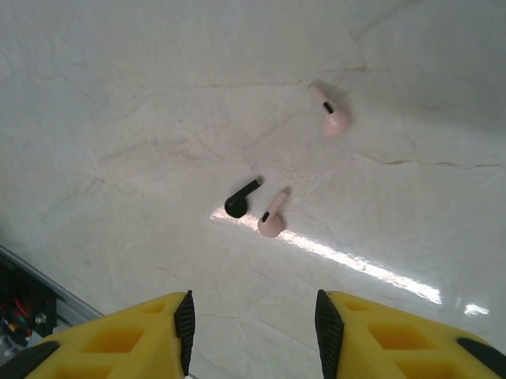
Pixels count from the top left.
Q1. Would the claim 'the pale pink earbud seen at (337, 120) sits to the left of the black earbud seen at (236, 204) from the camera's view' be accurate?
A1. No

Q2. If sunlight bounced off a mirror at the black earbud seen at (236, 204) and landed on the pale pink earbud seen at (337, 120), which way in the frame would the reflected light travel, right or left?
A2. Right

